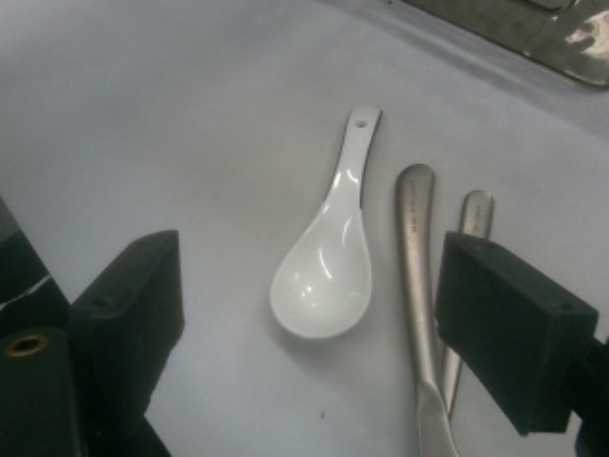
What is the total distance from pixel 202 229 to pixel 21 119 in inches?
6.93

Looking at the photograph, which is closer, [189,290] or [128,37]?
[189,290]

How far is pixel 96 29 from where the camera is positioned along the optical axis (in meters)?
0.31

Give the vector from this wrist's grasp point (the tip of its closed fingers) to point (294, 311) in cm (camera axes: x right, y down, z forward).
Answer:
(-0.5, 3.0, 7.1)

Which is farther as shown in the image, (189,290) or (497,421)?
(189,290)

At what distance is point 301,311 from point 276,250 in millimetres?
38

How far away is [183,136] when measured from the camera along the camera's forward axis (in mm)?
249

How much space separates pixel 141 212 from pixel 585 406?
215 millimetres

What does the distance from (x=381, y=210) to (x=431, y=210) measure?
23 millimetres

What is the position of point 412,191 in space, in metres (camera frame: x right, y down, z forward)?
(0.052, -0.018, 0.207)

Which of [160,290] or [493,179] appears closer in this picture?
[160,290]

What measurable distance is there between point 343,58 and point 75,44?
0.21 m

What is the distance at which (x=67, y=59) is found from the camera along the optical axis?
297 millimetres

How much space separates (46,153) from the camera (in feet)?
0.86

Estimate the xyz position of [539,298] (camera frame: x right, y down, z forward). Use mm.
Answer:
(40, 12, 74)

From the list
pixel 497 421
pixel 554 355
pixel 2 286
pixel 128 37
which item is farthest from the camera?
pixel 2 286

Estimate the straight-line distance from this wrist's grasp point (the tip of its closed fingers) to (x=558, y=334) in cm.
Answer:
6.0

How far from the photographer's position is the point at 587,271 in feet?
0.61

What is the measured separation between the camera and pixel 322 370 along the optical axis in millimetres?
181

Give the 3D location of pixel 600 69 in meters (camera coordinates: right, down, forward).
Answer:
(0.142, -0.077, 0.211)

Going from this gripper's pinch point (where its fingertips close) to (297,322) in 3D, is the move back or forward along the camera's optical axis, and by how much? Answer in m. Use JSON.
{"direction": "forward", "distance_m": 0.067}

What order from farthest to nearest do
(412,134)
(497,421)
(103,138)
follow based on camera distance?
1. (103,138)
2. (412,134)
3. (497,421)

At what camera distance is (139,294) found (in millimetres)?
71

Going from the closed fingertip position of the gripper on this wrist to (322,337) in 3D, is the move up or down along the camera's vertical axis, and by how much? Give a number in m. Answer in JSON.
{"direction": "down", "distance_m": 0.039}

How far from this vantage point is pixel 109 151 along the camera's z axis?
253 millimetres

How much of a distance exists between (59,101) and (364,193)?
226 mm

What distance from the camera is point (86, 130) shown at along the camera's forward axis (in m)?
0.26
